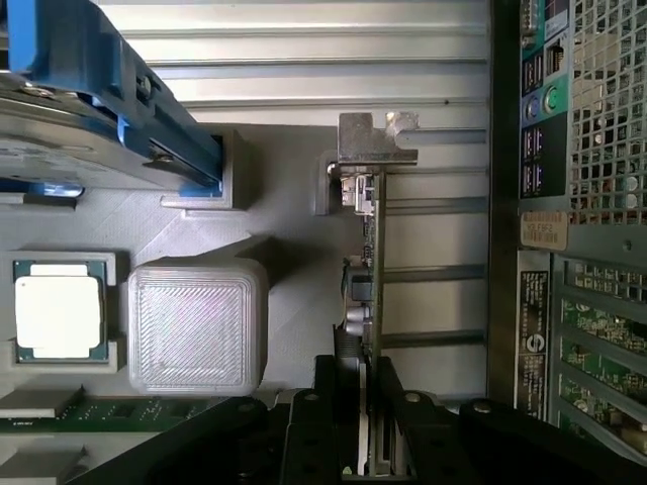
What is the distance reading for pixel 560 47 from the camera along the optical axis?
0.177 metres

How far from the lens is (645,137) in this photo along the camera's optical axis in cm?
13.4

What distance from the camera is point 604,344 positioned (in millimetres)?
179

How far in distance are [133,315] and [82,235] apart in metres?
0.163

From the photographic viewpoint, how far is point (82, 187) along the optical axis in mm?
212

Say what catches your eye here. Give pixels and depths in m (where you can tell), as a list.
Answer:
- square silver CPU chip (57, 308): 0.202 m
- gpu (369, 232)
- holder (288, 304): 0.222 m
- memory stick (102, 409): 0.212 m

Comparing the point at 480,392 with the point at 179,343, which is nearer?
the point at 179,343

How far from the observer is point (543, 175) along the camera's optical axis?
0.191m

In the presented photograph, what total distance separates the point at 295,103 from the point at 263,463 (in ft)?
0.607

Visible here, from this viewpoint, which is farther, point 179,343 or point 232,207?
point 232,207

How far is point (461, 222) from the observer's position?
230mm

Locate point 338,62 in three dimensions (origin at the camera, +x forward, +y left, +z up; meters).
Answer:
(0.223, -0.009, 0.104)

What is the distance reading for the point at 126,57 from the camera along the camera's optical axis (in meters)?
0.080

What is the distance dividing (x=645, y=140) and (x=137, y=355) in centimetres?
16.8

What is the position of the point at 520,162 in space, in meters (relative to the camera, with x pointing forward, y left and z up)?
(0.211, -0.105, 0.045)

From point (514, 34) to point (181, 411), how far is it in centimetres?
26.6

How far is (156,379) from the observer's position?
8.3 centimetres

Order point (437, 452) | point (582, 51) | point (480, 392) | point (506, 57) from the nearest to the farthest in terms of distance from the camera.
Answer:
1. point (437, 452)
2. point (582, 51)
3. point (506, 57)
4. point (480, 392)
